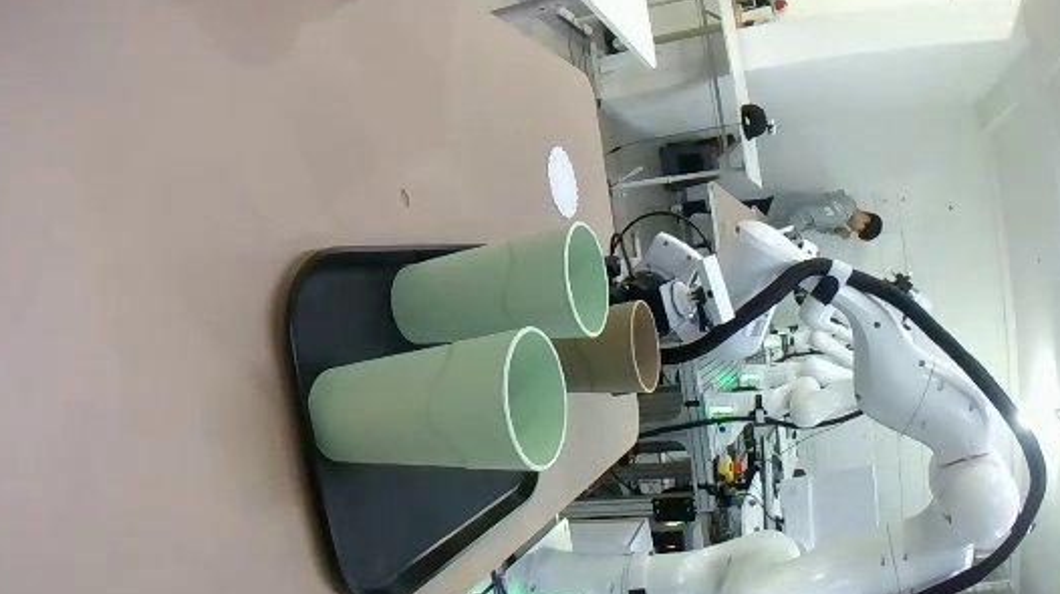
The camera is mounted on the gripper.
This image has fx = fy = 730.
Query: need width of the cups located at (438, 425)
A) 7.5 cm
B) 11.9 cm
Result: A) 7.5 cm
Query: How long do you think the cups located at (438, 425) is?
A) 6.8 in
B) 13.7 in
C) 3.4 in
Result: A) 6.8 in
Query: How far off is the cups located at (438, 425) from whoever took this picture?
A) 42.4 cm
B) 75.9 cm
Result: A) 42.4 cm
